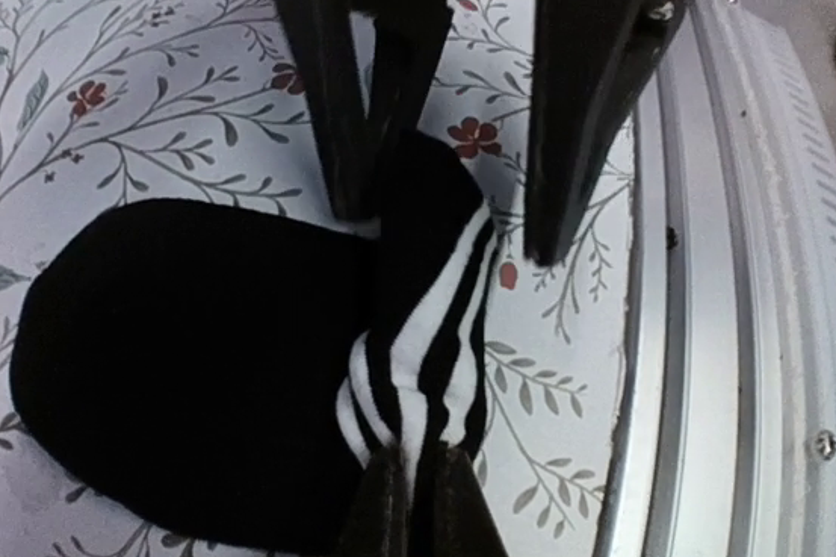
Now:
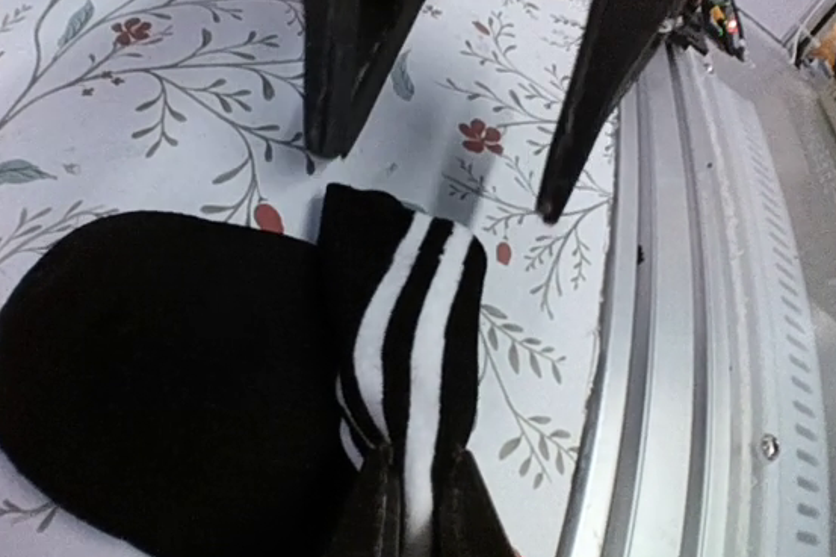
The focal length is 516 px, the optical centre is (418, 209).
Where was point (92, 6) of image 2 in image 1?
[47, 78]
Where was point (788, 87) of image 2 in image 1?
[820, 1]
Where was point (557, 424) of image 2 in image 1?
[578, 464]
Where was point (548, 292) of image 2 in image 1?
[562, 312]
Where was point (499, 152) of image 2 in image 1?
[496, 151]
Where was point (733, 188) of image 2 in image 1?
[773, 136]
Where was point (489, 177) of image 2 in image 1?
[486, 185]
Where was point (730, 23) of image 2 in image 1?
out of view
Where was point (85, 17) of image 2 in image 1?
[40, 92]
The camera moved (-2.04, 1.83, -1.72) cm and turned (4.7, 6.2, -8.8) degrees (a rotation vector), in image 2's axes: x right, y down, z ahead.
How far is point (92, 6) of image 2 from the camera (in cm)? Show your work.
Match in image 1: (47, 78)
Lens distortion: too large to triangulate
Estimated depth ≈ 15.4 cm
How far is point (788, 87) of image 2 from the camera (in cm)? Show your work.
Match in image 1: (820, 1)
Lens distortion: too large to triangulate
Estimated depth ≈ 43.4 cm
